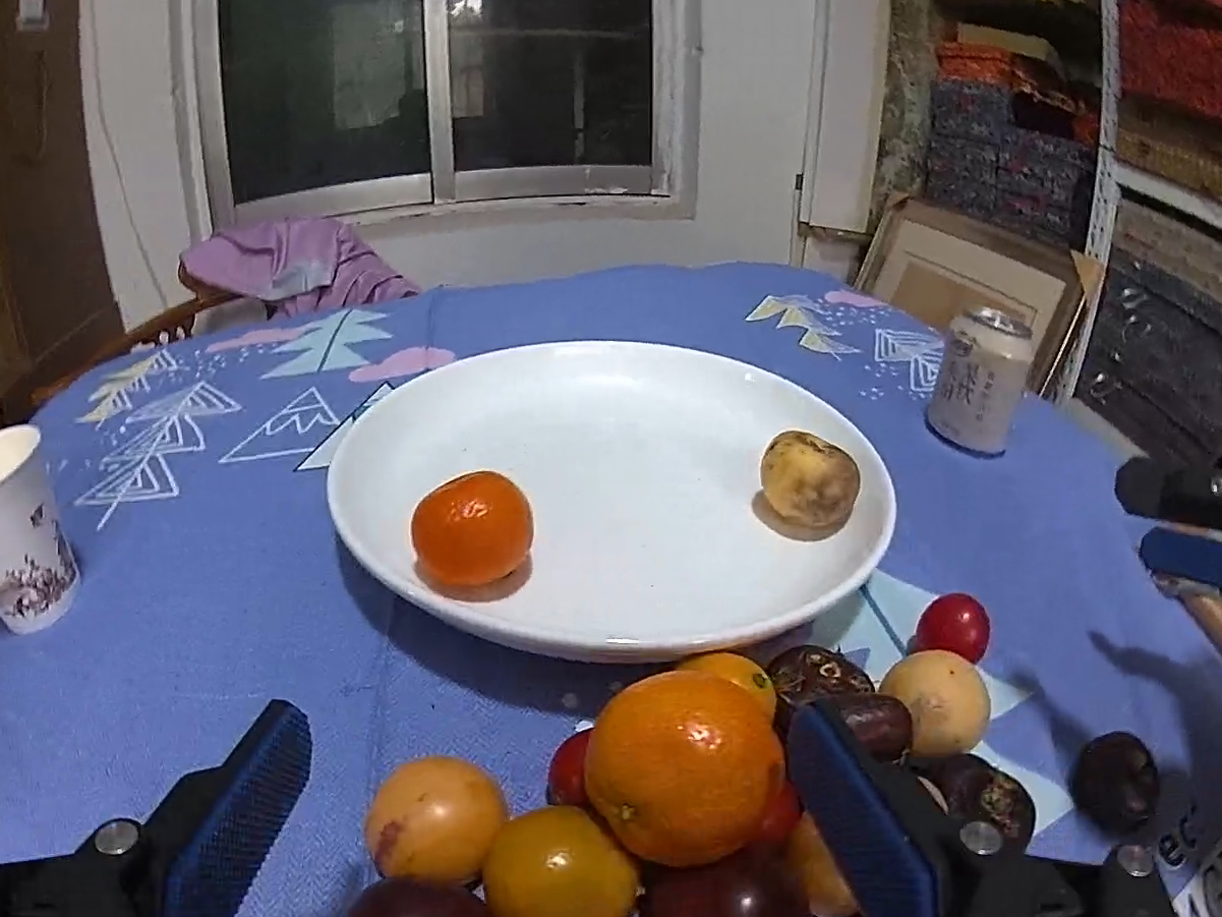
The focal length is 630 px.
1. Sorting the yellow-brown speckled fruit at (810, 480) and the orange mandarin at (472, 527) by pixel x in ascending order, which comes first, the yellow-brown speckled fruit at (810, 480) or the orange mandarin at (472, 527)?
the orange mandarin
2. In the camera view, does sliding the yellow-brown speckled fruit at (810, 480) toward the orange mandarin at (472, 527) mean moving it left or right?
left
